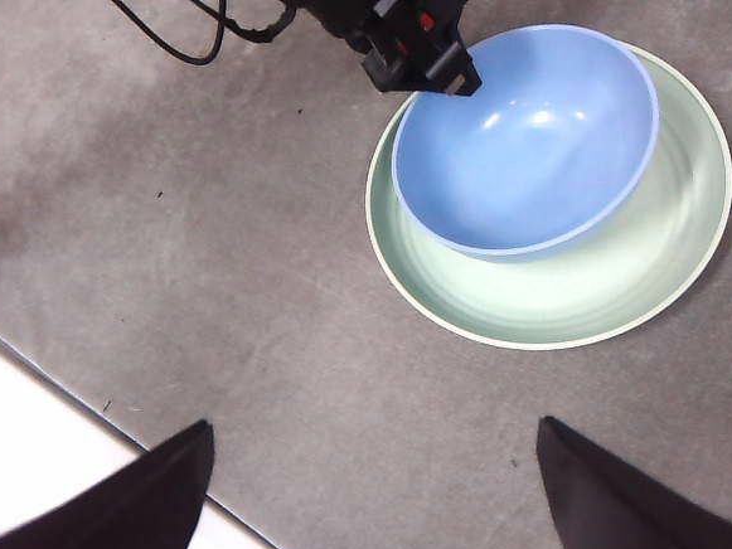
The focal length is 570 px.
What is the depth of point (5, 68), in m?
0.52
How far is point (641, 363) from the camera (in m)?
0.31
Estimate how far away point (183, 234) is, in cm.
40.9
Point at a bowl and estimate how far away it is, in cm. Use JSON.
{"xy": [529, 139], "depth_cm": 35.7}
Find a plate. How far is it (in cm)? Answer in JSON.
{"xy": [669, 252], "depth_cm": 31.3}
